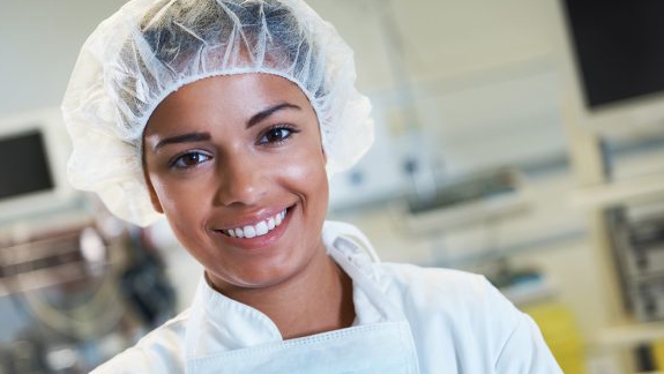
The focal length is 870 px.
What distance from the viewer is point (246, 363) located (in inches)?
39.2

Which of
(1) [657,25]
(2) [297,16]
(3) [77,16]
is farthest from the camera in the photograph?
(3) [77,16]

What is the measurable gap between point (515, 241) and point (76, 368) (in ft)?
5.41

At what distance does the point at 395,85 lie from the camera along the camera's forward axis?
10.8 feet

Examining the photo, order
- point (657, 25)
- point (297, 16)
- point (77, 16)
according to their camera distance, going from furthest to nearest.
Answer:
point (77, 16) → point (657, 25) → point (297, 16)

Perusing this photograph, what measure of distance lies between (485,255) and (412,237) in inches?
11.3

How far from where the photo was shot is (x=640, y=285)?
222cm

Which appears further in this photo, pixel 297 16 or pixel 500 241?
pixel 500 241

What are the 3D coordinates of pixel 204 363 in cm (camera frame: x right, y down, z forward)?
(-15, 20, 99)

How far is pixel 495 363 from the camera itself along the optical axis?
1054 mm

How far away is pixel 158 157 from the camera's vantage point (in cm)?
97

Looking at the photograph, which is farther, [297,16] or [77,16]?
[77,16]

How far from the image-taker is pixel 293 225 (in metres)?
0.98

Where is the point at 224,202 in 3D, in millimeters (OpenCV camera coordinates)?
(-115, 17, 931)

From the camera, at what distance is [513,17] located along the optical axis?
130 inches

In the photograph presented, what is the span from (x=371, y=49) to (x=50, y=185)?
1260 millimetres

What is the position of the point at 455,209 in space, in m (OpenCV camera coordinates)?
(0.44, 0.08, 3.14)

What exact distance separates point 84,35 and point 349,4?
0.98 meters

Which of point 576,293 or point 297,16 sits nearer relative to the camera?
point 297,16

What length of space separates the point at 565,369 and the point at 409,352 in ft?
6.66

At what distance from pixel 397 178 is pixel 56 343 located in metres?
1.38

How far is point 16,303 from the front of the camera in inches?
124

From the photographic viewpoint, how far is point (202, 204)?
94 centimetres
